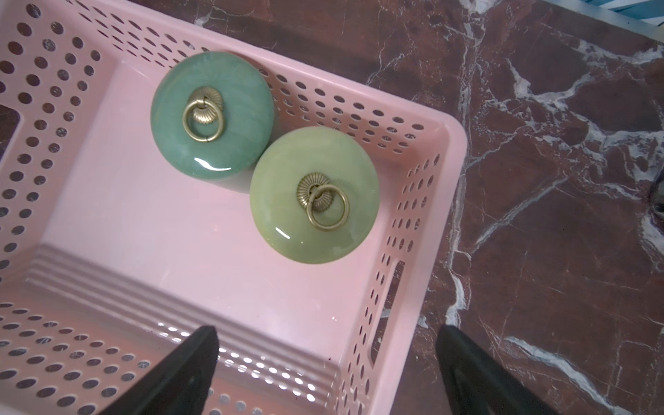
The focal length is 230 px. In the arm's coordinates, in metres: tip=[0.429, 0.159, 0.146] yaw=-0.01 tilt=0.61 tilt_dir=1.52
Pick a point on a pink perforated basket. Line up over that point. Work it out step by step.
Pink perforated basket: pixel (450, 140)
Spot straight below the gripper: (323, 283)
Gap right in the image ≈ 0.081 m
Gap up in the image ≈ 0.097 m
Image right, in the arm's axes = (cos(yaw), sin(yaw)) = (cos(-0.01), sin(-0.01)) = (1.000, -0.010)
Image up, in the arm's axes = (-sin(yaw), cos(yaw)) = (0.010, 1.000)
Move = gap right · image right + gap up · image up = 0.081 · (1.000, -0.010) + 0.097 · (0.010, 1.000) = (0.082, 0.096) m
Target = tip + move = (0.429, 0.159) + (0.082, 0.096) = (0.511, 0.255) m
Distance to move = √(0.082² + 0.096²) = 0.126 m
Lined up before the move (within 0.02 m)? 0.126 ≥ 0.02, so no
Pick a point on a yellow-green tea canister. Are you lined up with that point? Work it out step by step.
Yellow-green tea canister: pixel (287, 222)
Spot straight below the gripper: (323, 283)
Gap right in the image ≈ -0.022 m
Gap up in the image ≈ 0.047 m
Image right, in the arm's axes = (cos(yaw), sin(yaw)) = (cos(-0.01), sin(-0.01)) = (1.000, -0.010)
Image up, in the arm's axes = (-sin(yaw), cos(yaw)) = (0.010, 1.000)
Move = gap right · image right + gap up · image up = -0.022 · (1.000, -0.010) + 0.047 · (0.010, 1.000) = (-0.022, 0.047) m
Target = tip + move = (0.429, 0.159) + (-0.022, 0.047) = (0.407, 0.206) m
Distance to move = √((-0.022)² + 0.047²) = 0.052 m
Lined up (within 0.02 m)? 0.052 ≥ 0.02, so no
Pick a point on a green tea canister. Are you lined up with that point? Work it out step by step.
Green tea canister: pixel (212, 150)
Spot straight below the gripper: (323, 283)
Gap right in the image ≈ -0.069 m
Gap up in the image ≈ 0.087 m
Image right, in the arm's axes = (cos(yaw), sin(yaw)) = (cos(-0.01), sin(-0.01)) = (1.000, -0.010)
Image up, in the arm's axes = (-sin(yaw), cos(yaw)) = (0.010, 1.000)
Move = gap right · image right + gap up · image up = -0.069 · (1.000, -0.010) + 0.087 · (0.010, 1.000) = (-0.068, 0.088) m
Target = tip + move = (0.429, 0.159) + (-0.068, 0.088) = (0.361, 0.247) m
Distance to move = √((-0.068)² + 0.088²) = 0.111 m
Lined up (within 0.02 m)? 0.111 ≥ 0.02, so no
